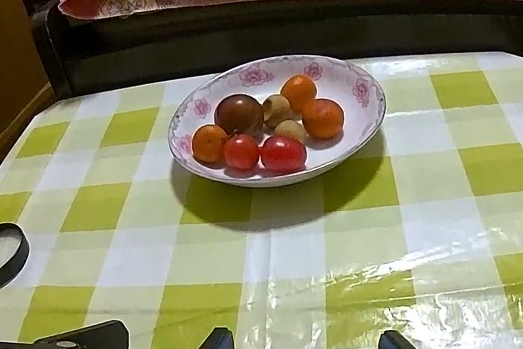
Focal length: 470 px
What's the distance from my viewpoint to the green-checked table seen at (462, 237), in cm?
30.6 cm

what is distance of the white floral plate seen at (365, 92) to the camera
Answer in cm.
39.7 cm

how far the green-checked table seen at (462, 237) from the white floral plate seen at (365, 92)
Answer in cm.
16.4 cm

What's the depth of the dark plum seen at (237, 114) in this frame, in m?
0.376 m

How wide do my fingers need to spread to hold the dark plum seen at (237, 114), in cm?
4.0 cm

